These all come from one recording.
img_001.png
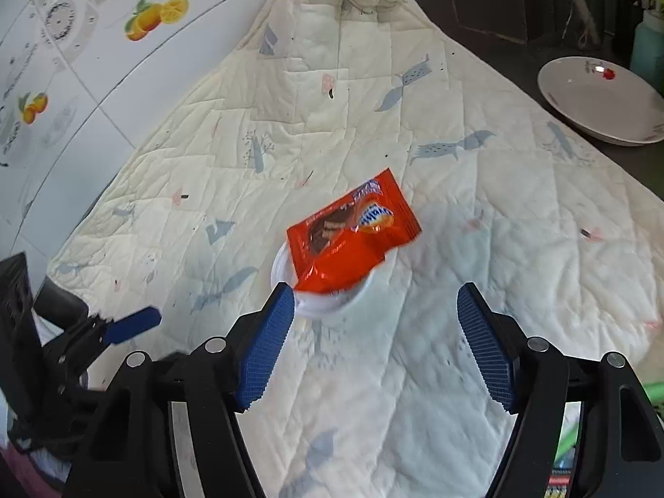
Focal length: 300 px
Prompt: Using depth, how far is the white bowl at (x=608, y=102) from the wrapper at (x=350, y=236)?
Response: Looks like 35 centimetres.

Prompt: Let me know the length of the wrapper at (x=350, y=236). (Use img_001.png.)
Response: I'd guess 10 centimetres.

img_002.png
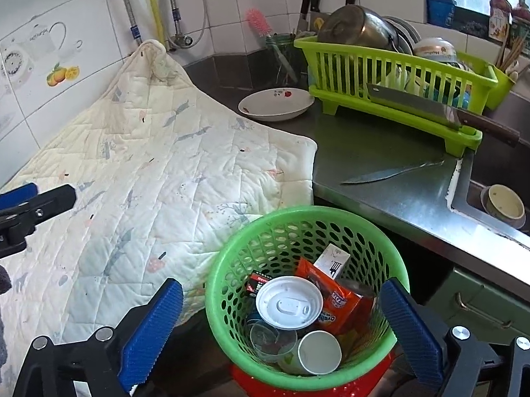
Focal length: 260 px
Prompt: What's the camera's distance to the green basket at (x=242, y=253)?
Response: Somewhere near 39 centimetres.

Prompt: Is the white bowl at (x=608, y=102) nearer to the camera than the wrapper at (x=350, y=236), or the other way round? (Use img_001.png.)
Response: The nearer one is the wrapper.

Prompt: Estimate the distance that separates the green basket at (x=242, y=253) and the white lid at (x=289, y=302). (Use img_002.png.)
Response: The distance is about 10 centimetres.

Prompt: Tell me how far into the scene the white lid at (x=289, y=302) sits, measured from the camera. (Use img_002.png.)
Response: The depth is 36 centimetres.

